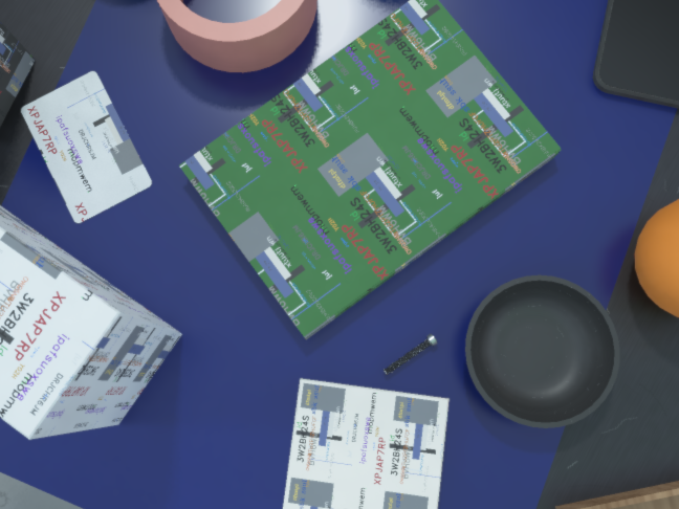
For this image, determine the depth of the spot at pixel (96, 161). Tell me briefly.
51.5 cm, roughly.
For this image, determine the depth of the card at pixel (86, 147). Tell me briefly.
51.6 cm, roughly.
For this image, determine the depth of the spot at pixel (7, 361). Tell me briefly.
34.9 cm, roughly.
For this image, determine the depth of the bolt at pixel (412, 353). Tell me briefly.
49.2 cm, roughly.
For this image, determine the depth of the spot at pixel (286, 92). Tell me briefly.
50.5 cm, roughly.
